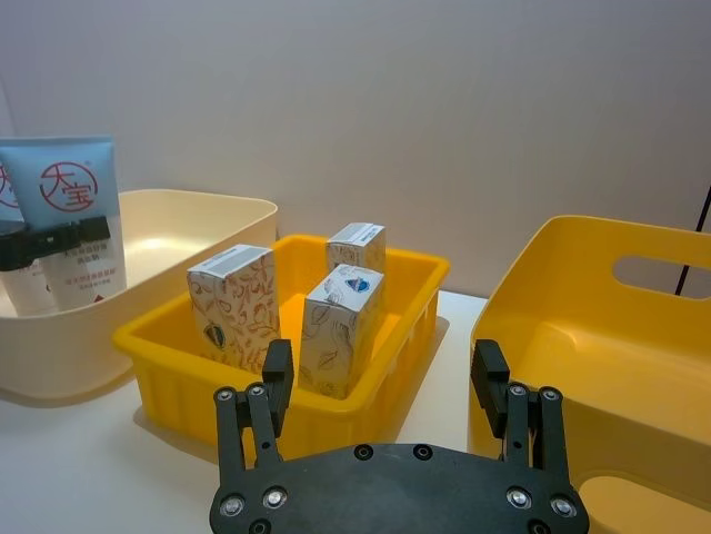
- From this vantage point, how far off is the cartons located at (342, 323)? (in inches) Roughly is fine. Format: JSON
- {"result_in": 10}
- From this vantage point, how far off is the spot at pixel (434, 337)? (in inches) Roughly is fine. Format: JSON
- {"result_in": 17}
- From this vantage point, how far off is the spot at pixel (231, 172)? (in inches) Roughly is fine. Format: JSON
- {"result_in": 23}
- From this vantage point, how far off is the spot at pixel (178, 346)? (in inches) Roughly is fine. Format: JSON
- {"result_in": 13}
- From this vantage point, how far off is the spot at pixel (574, 408)? (in inches) Roughly is fine. Format: JSON
- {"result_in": 7}
